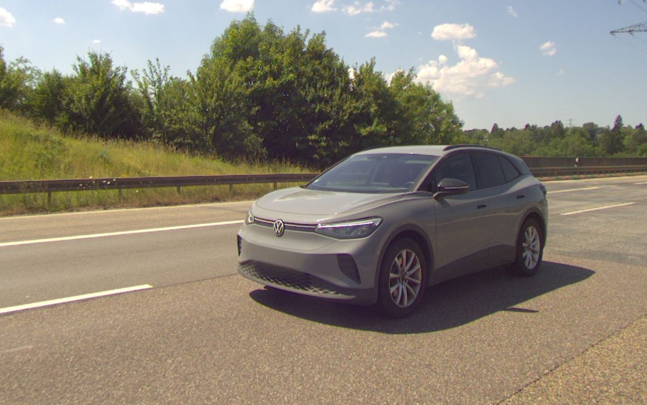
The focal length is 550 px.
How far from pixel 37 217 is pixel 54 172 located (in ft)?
16.4

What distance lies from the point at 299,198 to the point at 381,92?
24.9m

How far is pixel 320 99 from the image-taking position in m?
29.9

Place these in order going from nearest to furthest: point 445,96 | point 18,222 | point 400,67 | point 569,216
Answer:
point 18,222 < point 569,216 < point 400,67 < point 445,96

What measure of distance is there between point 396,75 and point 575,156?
58.2ft

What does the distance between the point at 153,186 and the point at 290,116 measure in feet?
48.3

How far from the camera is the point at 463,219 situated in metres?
5.94

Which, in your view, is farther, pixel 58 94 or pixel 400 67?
pixel 400 67

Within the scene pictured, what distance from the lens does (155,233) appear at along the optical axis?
994cm

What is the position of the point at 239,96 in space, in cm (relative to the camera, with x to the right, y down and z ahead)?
(-433, -523, 2761)

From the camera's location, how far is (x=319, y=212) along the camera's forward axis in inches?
213

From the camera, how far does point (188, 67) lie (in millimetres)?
26242

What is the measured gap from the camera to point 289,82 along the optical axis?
3080 centimetres

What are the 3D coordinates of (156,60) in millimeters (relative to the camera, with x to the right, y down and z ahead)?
(-8813, -7223, 27595)

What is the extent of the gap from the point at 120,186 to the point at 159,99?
1450cm

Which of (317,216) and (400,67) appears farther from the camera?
(400,67)

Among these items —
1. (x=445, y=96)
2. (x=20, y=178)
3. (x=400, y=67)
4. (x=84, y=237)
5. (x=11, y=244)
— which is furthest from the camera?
(x=445, y=96)

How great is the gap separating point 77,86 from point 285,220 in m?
24.0

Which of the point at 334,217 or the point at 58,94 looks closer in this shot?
the point at 334,217

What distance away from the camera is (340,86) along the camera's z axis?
2975 centimetres

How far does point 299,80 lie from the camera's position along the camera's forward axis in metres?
30.4

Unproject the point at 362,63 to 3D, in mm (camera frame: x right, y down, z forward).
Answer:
(2304, -7948, 32487)

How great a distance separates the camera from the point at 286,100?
1199 inches
